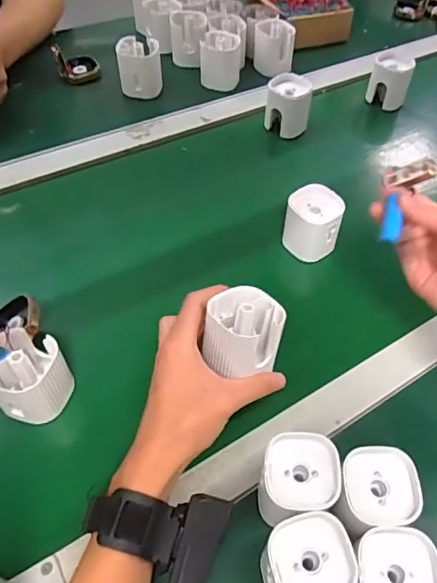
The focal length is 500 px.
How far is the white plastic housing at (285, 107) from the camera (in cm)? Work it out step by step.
Endpoints: (288, 72), (288, 139)
True size ≈ 9.4 cm
Size in the image = 139 − 72 = 67 px
Depth = focal length × true size / size in the image = 500 × 9.4 / 67 = 70.1 cm
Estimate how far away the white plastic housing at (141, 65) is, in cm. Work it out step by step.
Endpoints: (135, 35), (143, 100)
True size ≈ 9.2 cm
Size in the image = √((143 − 135)² + (100 − 35)²) = 65 px
Depth = focal length × true size / size in the image = 500 × 9.2 / 65 = 70.8 cm
